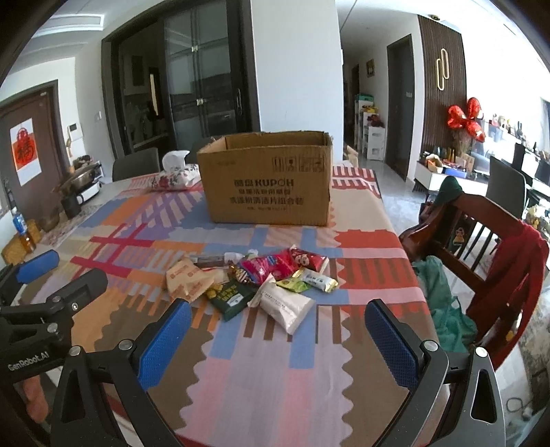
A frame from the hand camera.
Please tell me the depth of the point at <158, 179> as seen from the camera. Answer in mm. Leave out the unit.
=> 595
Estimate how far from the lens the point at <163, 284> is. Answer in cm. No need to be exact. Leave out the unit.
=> 29
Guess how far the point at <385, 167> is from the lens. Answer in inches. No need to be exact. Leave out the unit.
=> 116
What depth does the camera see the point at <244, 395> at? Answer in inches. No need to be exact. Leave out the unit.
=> 6
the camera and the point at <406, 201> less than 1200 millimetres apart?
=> nope
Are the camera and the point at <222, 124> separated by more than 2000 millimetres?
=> nope
